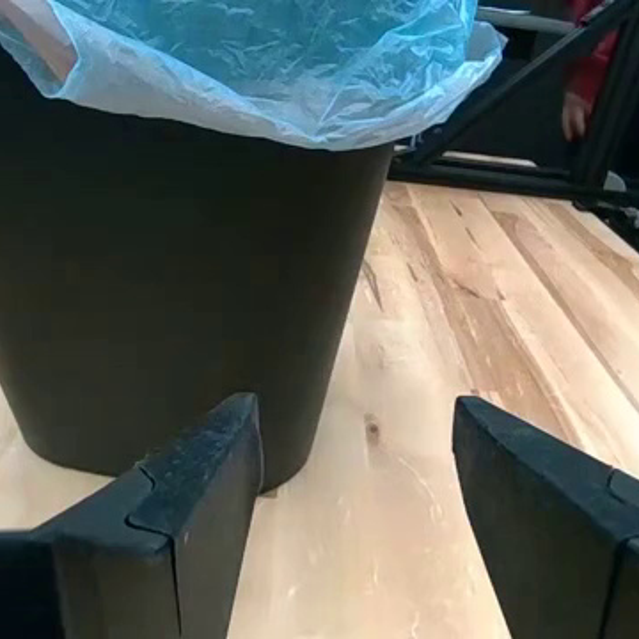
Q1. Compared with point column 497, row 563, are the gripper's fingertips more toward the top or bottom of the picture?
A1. top

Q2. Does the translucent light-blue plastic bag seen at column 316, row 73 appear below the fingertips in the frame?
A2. no

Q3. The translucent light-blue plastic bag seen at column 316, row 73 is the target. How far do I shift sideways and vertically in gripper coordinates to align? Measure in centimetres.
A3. 0.9 centimetres to the left / 6.6 centimetres up

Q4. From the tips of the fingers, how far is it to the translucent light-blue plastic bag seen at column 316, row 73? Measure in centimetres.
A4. 9.6 centimetres

